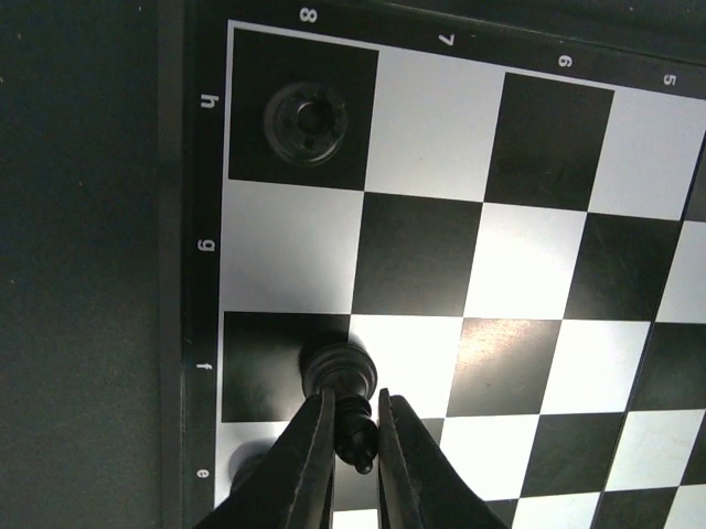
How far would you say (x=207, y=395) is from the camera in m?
0.110

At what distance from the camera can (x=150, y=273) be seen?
114 millimetres

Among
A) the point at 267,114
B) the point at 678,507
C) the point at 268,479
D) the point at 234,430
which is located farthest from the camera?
the point at 678,507

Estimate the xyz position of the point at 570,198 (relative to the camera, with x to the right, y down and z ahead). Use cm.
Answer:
(5.8, -1.8, 11.5)

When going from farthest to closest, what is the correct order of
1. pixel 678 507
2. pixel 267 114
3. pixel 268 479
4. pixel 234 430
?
pixel 678 507 → pixel 234 430 → pixel 267 114 → pixel 268 479

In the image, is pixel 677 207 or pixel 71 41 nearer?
pixel 71 41

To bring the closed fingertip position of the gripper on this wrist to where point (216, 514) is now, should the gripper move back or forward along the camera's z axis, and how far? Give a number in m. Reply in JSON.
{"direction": "back", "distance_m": 0.045}

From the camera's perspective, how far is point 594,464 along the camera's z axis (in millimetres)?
143

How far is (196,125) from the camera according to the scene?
0.093 meters

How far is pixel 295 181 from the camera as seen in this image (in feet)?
0.328

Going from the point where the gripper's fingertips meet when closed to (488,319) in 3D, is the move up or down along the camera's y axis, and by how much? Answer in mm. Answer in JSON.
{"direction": "up", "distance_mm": 19}

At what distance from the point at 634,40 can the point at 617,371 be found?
95 millimetres

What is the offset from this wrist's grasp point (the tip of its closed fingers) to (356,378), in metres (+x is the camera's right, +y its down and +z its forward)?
(0.000, -0.006, 0.012)

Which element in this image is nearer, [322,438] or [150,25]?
[322,438]

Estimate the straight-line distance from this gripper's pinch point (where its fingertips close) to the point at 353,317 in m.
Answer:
0.026

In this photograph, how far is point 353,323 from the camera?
112 mm

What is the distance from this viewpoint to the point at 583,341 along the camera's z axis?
0.422 feet

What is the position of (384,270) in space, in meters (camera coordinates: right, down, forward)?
(0.008, 0.001, 0.110)

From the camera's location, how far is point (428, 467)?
61 millimetres

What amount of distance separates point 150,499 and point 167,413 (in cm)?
4.3

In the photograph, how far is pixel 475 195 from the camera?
0.360 ft

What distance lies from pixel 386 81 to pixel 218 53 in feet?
0.120

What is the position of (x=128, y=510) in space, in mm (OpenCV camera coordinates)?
(-69, 75, 132)

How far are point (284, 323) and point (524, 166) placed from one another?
7.3cm

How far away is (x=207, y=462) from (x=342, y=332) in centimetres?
5.1

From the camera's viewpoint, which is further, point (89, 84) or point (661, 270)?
point (661, 270)

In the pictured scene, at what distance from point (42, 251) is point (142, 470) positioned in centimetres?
7.0
